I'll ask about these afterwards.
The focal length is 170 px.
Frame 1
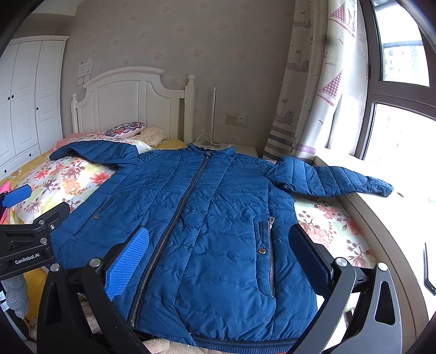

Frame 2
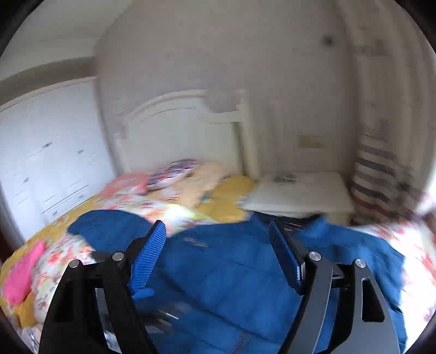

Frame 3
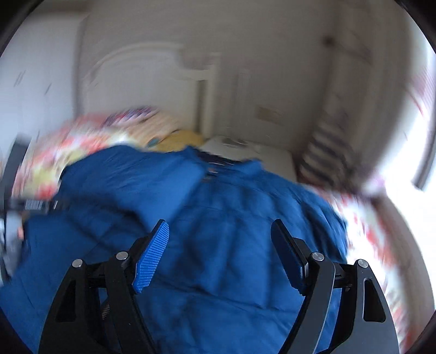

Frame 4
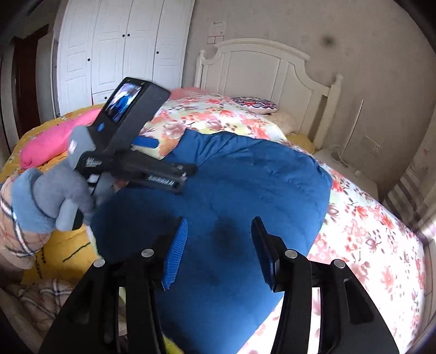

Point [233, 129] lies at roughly 51.7 cm from the camera.
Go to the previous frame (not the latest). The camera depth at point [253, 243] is 18.7 cm.
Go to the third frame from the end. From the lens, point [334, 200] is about 64.0 cm away.
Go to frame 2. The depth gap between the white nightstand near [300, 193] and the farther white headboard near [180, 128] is 45.9 cm.
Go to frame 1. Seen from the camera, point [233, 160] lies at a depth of 61.1 cm.
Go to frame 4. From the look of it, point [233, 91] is 147.2 cm from the camera.
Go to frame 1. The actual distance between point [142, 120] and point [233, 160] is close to 113.0 cm.
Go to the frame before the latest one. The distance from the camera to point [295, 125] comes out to 92.7 cm.
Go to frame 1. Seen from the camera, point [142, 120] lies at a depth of 133.1 cm.
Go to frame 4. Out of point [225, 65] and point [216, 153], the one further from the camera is point [225, 65].
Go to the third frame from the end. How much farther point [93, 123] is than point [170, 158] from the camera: 30.5 cm.
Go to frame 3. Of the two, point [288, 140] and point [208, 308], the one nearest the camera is point [208, 308].
